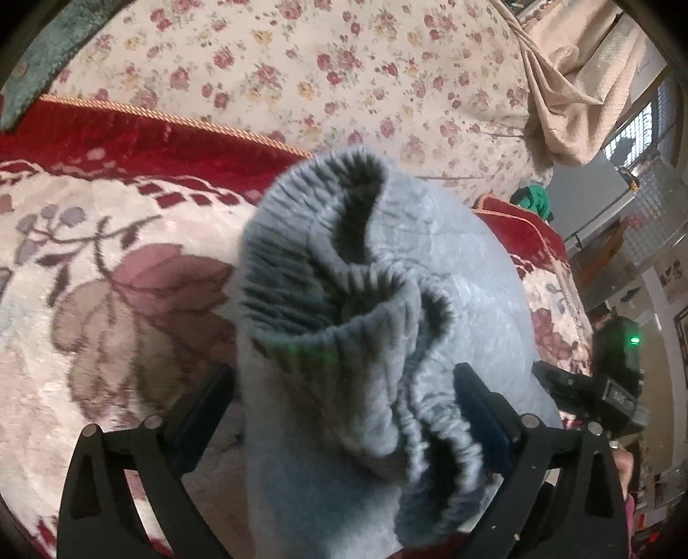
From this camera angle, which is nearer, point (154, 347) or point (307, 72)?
point (154, 347)

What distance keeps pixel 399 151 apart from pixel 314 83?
17.4 centimetres

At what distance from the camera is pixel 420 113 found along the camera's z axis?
363 mm

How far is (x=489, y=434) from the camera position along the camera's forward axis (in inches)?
2.65

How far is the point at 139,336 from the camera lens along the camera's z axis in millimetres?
122

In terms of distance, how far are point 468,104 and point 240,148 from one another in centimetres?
44.3

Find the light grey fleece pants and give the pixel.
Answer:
(352, 387)

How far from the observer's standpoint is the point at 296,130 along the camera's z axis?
29.6 centimetres

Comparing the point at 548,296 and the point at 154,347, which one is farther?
the point at 548,296

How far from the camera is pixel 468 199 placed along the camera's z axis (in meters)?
0.482

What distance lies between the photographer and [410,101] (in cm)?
34.4

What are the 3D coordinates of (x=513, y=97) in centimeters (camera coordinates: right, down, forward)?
(38.5, -42.6, 37.6)

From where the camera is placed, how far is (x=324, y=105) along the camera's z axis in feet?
0.957

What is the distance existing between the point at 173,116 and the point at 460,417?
1.229ft

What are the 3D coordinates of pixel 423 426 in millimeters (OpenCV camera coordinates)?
(29, 48, 81)

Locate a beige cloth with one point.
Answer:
(567, 108)

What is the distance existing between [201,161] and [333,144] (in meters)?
0.176

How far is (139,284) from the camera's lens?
139mm

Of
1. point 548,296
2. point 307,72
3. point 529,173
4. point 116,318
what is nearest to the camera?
point 116,318
